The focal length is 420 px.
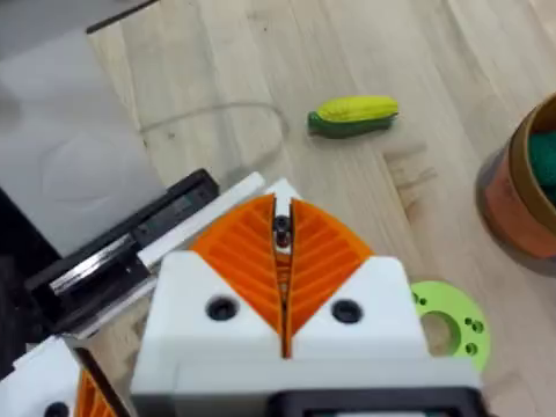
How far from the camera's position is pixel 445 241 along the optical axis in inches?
14.34

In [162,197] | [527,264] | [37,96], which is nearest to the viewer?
[37,96]

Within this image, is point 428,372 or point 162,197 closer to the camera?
point 428,372

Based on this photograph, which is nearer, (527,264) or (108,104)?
(108,104)

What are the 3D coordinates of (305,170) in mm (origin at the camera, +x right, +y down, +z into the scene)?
(24, -34, 380)

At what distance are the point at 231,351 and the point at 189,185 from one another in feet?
0.404

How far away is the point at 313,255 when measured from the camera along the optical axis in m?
0.139

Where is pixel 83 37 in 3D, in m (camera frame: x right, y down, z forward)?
(-0.074, -0.066, 0.160)

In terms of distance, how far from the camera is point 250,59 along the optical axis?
0.417 meters

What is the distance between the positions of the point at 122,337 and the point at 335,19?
362mm

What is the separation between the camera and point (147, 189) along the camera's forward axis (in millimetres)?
203

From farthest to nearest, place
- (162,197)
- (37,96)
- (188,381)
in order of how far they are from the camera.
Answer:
(162,197) > (37,96) > (188,381)

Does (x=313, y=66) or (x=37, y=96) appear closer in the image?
(x=37, y=96)

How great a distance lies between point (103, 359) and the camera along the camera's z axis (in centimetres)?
32.1

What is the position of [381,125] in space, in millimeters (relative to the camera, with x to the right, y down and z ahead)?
(93, -75, 381)

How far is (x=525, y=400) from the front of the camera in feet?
1.068

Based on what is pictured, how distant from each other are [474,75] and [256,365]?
0.412 m

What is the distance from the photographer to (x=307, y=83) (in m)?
0.410

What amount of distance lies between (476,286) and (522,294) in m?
0.038

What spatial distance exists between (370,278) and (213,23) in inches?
15.02

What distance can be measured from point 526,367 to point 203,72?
37.9 cm

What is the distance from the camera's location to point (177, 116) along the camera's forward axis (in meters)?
0.396

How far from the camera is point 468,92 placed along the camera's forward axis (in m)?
0.411
